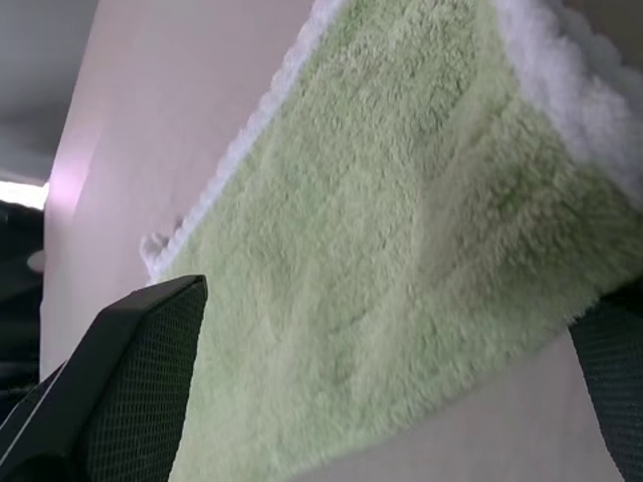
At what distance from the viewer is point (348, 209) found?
136 mm

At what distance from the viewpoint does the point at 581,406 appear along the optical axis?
0.09 metres

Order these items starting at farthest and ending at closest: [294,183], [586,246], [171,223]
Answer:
[171,223]
[294,183]
[586,246]

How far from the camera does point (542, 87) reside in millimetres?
78

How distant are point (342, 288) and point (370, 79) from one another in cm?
5.2

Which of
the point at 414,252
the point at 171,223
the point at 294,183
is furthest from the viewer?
the point at 171,223

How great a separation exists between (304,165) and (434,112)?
52 mm

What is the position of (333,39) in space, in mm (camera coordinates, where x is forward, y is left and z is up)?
(137, -3, 53)

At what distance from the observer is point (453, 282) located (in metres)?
0.09

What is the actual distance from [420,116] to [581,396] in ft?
0.21

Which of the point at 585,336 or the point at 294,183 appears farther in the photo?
the point at 294,183

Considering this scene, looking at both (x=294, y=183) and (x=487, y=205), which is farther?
(x=294, y=183)

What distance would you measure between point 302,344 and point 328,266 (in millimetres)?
23

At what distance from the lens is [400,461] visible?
0.415 feet

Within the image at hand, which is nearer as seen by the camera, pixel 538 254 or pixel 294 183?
pixel 538 254

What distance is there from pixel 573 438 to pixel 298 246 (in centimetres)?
8.6

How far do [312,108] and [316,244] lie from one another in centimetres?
3.9

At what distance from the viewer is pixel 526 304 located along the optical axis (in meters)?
0.08

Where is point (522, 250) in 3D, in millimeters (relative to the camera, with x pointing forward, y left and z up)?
(76, -29, -1)

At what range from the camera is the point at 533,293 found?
0.250 feet

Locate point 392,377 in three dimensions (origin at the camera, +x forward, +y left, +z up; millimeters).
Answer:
(115, -15, -30)

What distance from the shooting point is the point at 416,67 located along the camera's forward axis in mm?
110

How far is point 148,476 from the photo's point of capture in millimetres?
73
